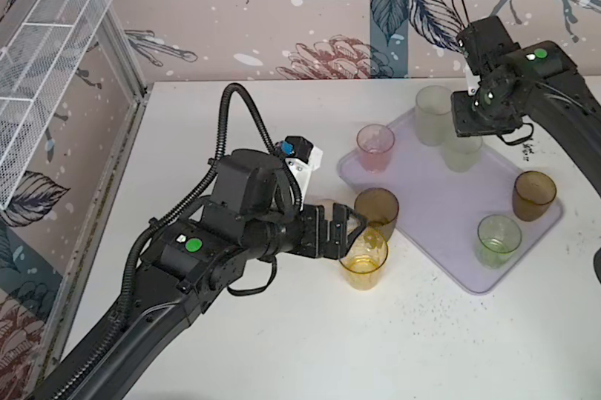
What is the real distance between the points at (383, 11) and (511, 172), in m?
0.424
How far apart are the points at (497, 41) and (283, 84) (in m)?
0.663
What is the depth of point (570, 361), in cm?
84.2
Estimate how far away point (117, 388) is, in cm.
44.9
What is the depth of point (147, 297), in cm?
48.6
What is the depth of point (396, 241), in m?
0.980
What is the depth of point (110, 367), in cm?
44.3
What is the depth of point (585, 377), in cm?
83.6
